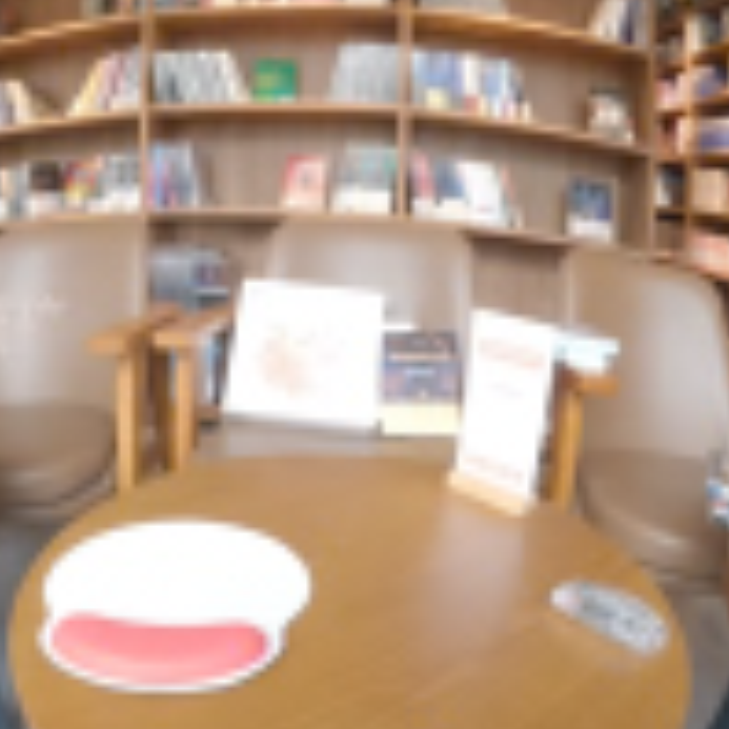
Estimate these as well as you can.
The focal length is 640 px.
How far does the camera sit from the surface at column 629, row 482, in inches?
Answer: approximately 44.5 in
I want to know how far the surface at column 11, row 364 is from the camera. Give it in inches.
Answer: approximately 52.3 in
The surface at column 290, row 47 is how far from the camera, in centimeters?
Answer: approximately 228.5 cm
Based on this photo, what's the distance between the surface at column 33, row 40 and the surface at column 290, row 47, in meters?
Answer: approximately 0.975 m
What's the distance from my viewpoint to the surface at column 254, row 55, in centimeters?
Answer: approximately 229.3 cm
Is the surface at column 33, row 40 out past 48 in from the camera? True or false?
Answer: true
